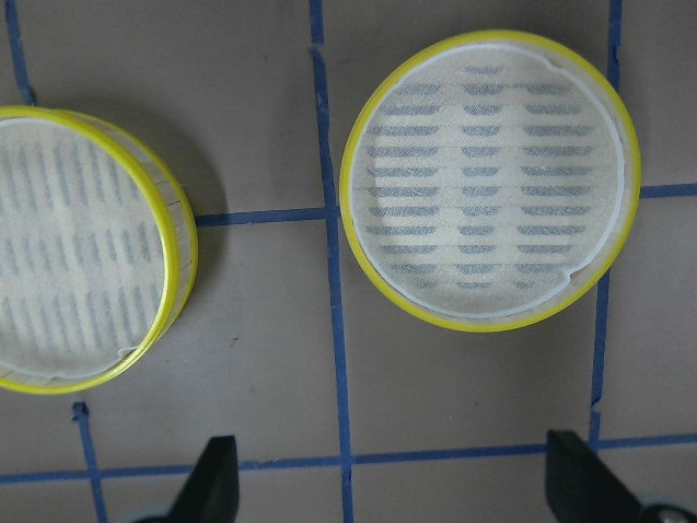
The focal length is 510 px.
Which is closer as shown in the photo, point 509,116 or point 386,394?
point 509,116

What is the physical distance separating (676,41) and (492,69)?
160 mm

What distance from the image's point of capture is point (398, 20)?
0.41 m

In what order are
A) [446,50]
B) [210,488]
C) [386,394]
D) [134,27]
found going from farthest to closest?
[386,394], [134,27], [446,50], [210,488]

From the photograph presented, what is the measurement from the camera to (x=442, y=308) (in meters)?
0.43

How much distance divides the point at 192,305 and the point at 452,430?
27.1 centimetres

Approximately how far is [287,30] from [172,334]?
28.3 centimetres

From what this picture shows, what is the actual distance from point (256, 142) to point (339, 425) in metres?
0.27

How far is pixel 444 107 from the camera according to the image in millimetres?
399

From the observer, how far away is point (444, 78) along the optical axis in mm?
391

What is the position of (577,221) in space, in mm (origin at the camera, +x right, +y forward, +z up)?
(189, 416, 33)

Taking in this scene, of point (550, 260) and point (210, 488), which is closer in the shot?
point (210, 488)

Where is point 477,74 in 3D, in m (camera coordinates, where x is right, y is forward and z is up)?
(0.100, 0.390, 0.145)

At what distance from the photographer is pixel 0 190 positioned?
402 millimetres

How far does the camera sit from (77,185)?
403 mm

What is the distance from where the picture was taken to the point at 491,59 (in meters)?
0.39

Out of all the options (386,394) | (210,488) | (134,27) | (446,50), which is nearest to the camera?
(210,488)

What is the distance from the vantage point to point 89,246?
41.5cm

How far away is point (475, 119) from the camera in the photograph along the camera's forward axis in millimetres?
402

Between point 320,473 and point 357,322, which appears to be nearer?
point 357,322

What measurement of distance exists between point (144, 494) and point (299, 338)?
225 mm

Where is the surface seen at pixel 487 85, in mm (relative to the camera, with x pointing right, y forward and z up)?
(109, 394, 138)

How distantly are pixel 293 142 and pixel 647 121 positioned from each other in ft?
0.98
